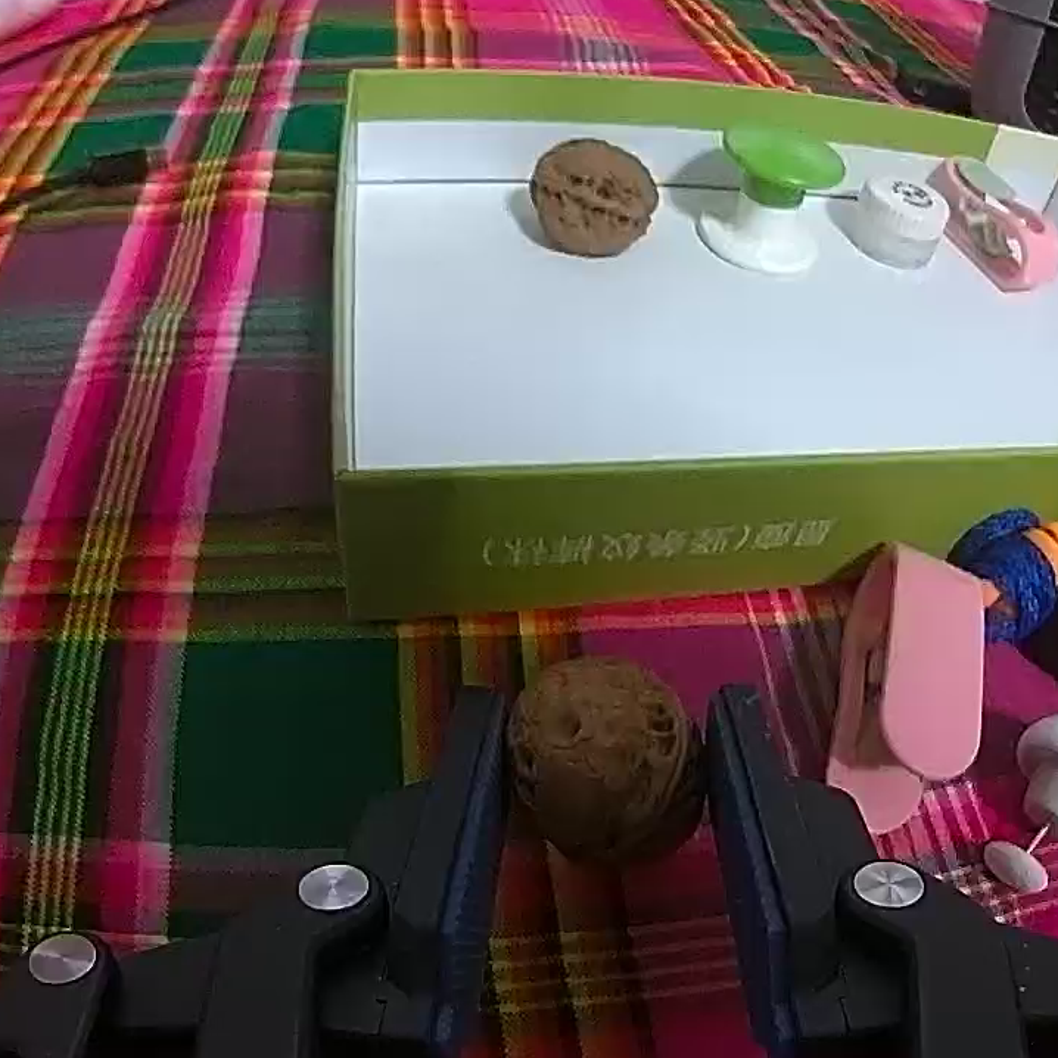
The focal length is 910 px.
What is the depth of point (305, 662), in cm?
14.1
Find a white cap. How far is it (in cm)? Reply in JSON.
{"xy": [902, 218], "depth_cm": 23.9}
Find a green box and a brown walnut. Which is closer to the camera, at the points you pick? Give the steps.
Green box: pixel (755, 513), depth ≈ 14.4 cm
Brown walnut: pixel (607, 786), depth ≈ 10.3 cm
Depths: 10.3 < 14.4
Closer to the camera: brown walnut
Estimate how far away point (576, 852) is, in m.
0.108
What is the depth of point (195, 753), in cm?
12.7
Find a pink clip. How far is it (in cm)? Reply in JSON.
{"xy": [909, 690], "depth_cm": 12.9}
